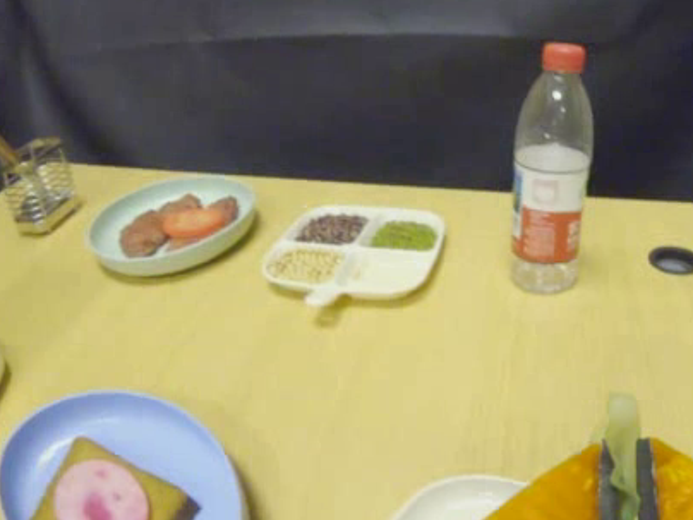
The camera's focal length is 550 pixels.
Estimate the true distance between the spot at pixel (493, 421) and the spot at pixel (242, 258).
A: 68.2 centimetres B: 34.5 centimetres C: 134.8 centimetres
B
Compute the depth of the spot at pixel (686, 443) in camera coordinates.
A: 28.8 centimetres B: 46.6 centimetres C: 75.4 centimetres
A
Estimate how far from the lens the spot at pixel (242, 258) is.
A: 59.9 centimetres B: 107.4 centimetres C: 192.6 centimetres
A
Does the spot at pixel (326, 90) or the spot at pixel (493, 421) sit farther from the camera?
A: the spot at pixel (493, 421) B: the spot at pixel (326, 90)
B
